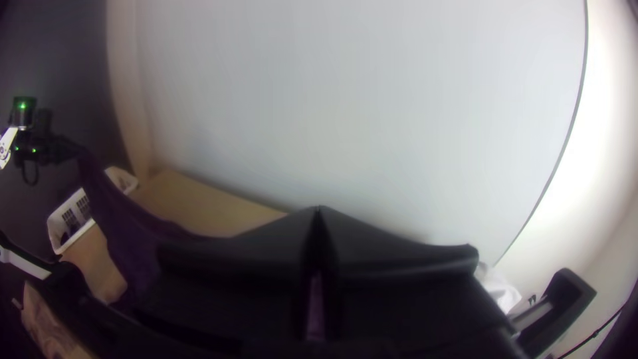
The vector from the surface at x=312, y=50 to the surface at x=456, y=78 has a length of 38.6 cm.
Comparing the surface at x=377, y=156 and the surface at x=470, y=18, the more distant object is the surface at x=377, y=156.
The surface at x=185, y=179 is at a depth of 81.6 cm.
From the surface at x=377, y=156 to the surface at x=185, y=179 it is 74.4 cm.
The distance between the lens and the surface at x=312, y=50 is 57.2 cm.
